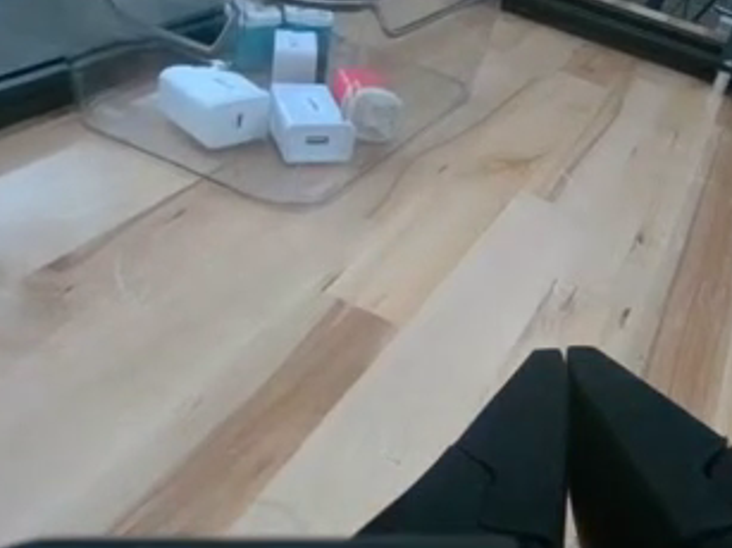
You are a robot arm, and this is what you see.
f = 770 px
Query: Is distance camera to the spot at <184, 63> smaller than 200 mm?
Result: nope
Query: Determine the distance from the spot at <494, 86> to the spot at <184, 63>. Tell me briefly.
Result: Somewhere around 227 mm.
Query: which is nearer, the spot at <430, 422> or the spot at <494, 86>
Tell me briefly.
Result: The spot at <430, 422> is the nearer one.
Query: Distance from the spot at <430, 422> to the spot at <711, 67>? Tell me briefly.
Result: Around 518 mm.
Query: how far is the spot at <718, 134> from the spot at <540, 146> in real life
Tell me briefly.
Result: Roughly 172 mm in a straight line.
